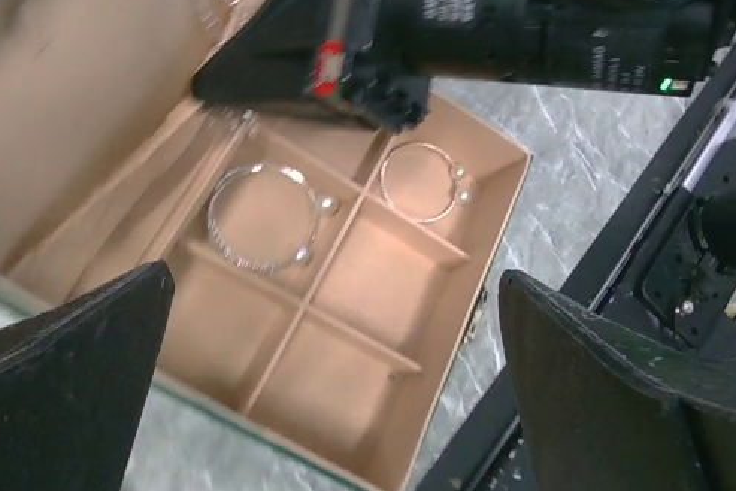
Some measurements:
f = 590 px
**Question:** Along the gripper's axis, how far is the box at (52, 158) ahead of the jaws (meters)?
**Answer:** About 0.071 meters along the axis.

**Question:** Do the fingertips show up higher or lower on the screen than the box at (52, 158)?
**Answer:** In the image, the fingertips appear lower than the box at (52, 158).

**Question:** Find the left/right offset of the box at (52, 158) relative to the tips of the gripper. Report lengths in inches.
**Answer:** About 4.3 inches to the left.

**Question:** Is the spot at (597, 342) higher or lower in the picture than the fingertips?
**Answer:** In the picture, the spot at (597, 342) appears lower than the fingertips.

